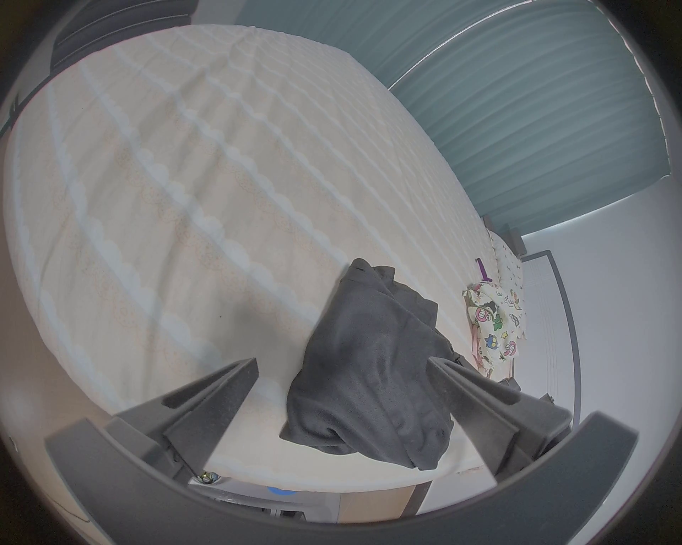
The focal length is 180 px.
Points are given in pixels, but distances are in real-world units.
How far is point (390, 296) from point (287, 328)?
0.373ft

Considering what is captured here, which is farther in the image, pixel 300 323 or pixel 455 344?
pixel 455 344

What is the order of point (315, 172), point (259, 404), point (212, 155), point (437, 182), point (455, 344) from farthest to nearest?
point (437, 182), point (455, 344), point (315, 172), point (212, 155), point (259, 404)

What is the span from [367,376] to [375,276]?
0.104 meters

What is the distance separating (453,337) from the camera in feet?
1.151

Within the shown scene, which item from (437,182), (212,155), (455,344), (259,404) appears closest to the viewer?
(259,404)

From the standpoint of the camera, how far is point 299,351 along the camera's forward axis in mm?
155

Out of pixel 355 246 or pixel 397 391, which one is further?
pixel 355 246

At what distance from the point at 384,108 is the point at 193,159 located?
2.311ft

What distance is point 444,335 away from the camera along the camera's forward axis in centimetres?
32.6

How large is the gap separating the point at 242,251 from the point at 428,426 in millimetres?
323

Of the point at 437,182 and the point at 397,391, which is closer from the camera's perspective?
the point at 397,391

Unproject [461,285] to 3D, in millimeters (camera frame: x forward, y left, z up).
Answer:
(448, -333, -33)

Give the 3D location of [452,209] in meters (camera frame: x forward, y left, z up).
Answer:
(0.601, -0.420, 0.237)

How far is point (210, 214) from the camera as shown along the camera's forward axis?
135mm

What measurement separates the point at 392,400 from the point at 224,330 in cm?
17.7

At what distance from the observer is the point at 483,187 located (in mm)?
1205

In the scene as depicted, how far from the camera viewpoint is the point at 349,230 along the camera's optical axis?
9.16 inches

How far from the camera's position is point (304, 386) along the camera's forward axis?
0.432 ft

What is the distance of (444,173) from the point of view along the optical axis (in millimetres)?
746

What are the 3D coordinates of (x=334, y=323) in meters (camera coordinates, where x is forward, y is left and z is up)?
(0.162, 0.005, -0.046)

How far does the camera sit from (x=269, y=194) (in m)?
0.175

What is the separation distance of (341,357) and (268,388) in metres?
0.069
